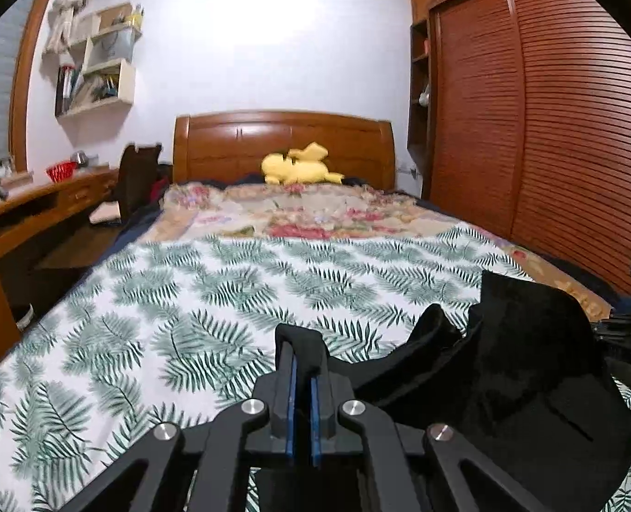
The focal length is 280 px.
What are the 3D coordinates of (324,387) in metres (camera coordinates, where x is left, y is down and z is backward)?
(-0.003, 0.044, -0.089)

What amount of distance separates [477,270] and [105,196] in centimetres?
189.6

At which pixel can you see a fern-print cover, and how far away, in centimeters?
(215, 312), 46.2 centimeters

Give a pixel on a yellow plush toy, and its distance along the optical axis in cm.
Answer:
[299, 167], 158.5 cm

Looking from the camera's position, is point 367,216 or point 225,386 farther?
point 367,216

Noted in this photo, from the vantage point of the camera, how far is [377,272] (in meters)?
0.667

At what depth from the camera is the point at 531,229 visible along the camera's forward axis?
0.896 m

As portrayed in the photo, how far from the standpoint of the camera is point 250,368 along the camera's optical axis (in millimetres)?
349

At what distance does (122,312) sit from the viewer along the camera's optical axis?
43.3cm

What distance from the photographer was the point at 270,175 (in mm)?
1540

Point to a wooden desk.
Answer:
(7, 229)

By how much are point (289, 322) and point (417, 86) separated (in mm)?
2047

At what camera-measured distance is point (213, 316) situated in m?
0.450

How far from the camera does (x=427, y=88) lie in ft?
5.032

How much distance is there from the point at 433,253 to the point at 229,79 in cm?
166.0

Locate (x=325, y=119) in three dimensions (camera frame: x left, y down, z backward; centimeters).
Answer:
(-7.5, -90.9, -173.5)

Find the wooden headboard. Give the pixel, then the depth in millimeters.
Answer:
[282, 142], 1678 millimeters

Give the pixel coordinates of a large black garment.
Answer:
(515,377)

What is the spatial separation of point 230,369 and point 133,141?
1.889m

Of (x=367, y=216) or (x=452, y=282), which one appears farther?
(x=367, y=216)

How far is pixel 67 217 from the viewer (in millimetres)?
990
